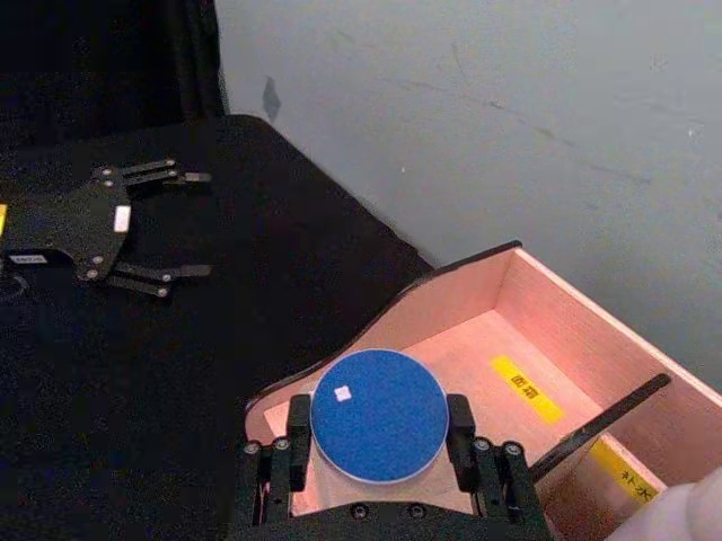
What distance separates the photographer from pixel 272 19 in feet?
2.037

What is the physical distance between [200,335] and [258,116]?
0.518m

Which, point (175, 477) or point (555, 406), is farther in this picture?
point (175, 477)

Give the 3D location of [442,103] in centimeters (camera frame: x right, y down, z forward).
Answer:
(7.6, -15.1, 39.9)

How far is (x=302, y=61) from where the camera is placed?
1.929 ft

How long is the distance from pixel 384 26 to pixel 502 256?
0.283m

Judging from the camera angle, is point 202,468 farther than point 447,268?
Yes

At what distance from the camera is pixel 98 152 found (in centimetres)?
64.7

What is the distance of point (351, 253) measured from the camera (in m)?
0.492

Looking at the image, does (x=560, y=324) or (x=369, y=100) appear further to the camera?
(x=369, y=100)

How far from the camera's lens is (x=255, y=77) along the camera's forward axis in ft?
2.442

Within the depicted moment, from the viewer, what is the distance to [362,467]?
0.142 metres

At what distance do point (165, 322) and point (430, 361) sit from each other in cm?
25.2

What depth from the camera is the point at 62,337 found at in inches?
15.02

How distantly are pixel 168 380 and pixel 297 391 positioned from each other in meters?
0.159

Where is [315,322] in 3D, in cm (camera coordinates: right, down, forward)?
(-4.0, 4.8, 41.0)

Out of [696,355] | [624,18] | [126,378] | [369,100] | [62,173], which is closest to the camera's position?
[624,18]

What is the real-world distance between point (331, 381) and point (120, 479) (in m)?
0.226

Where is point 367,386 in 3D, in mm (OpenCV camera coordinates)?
(3, 40, 156)

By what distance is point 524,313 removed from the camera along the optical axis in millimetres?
289

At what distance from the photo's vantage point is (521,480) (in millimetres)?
124

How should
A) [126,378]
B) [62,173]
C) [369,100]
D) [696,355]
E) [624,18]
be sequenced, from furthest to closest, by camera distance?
[62,173], [369,100], [126,378], [696,355], [624,18]

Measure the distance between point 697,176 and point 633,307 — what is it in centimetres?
10.0
